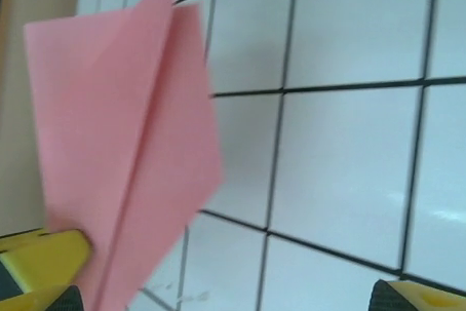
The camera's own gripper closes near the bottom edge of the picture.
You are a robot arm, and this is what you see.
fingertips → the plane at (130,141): 0.125 m.
